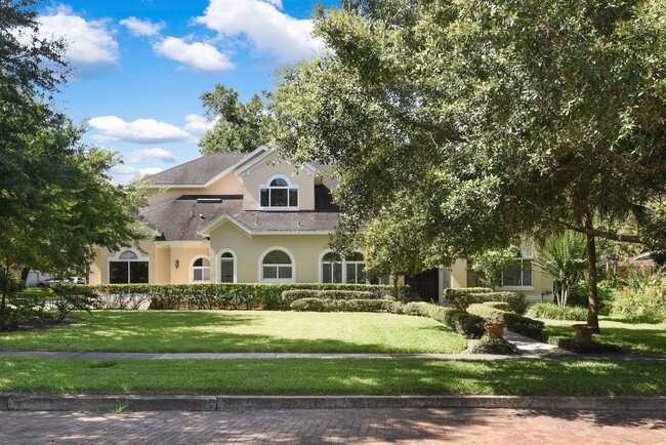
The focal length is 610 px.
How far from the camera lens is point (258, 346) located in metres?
15.1

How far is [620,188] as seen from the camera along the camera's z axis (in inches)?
461

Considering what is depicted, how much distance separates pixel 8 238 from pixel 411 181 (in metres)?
12.8

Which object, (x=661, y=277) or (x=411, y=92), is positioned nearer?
(x=411, y=92)

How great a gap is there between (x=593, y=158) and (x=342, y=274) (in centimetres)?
2179

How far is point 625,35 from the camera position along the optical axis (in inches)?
320

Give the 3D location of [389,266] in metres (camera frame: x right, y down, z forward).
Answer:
(2.30, 1.76, 24.77)

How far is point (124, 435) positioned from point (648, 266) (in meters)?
26.8

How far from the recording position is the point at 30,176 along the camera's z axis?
48.5 feet

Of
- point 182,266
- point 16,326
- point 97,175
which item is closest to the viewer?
point 16,326

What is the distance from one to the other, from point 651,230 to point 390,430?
9.88 meters

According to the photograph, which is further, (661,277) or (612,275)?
(612,275)

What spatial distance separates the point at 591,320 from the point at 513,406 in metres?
10.0

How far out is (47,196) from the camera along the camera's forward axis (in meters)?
15.3

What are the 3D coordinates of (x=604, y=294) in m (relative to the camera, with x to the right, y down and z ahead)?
(13.23, 3.53, 29.92)

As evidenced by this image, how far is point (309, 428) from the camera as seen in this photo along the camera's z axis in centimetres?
825

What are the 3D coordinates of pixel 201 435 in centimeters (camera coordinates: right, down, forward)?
(-168, 272, 783)

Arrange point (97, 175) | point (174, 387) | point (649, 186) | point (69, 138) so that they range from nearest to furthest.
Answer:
point (174, 387) → point (649, 186) → point (69, 138) → point (97, 175)

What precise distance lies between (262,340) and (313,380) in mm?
6092

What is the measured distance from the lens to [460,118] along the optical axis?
10.3 meters

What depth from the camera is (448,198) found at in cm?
940

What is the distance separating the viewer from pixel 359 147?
1229cm

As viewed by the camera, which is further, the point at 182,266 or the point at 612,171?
the point at 182,266
